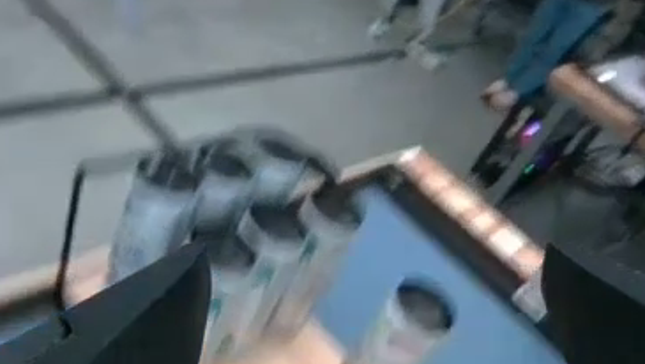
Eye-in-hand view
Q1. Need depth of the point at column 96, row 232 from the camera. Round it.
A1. 165cm from the camera.

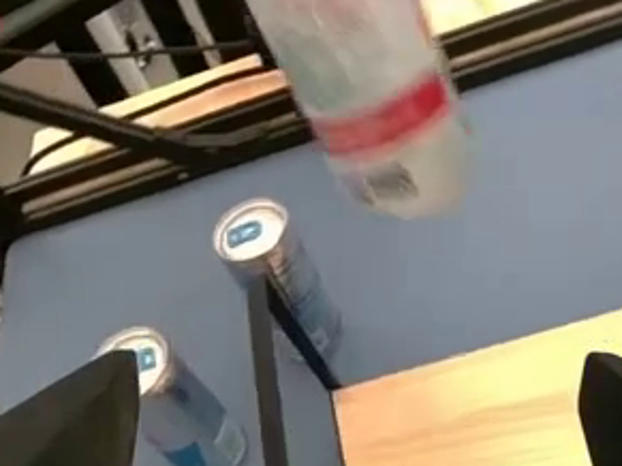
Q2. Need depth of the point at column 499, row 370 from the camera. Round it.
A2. 44cm from the camera.

